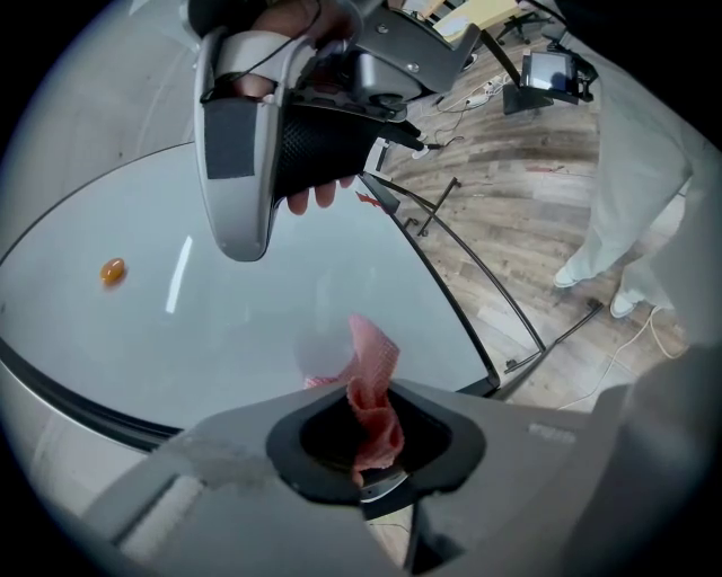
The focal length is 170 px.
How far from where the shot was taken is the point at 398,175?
191.6cm

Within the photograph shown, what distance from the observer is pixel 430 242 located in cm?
139.9

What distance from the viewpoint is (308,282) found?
6.73 inches

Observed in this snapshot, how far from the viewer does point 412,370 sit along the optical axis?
0.153 m

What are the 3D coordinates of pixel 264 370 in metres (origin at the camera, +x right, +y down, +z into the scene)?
(-0.069, 0.054, 0.102)

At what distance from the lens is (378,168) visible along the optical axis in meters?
2.315

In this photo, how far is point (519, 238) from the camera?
29.54 inches

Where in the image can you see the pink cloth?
(372, 356)

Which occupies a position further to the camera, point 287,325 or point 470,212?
point 470,212

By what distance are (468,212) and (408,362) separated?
1327mm

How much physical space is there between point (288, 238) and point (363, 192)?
452 mm

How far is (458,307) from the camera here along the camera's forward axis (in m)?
0.250

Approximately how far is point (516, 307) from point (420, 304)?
0.506 metres

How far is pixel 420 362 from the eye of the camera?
0.163 meters

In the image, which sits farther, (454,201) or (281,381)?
(454,201)

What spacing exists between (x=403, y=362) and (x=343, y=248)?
17.0cm

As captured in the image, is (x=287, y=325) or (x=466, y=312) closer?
(x=287, y=325)

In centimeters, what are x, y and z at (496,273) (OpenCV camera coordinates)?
(79.6, -11.7, 86.9)
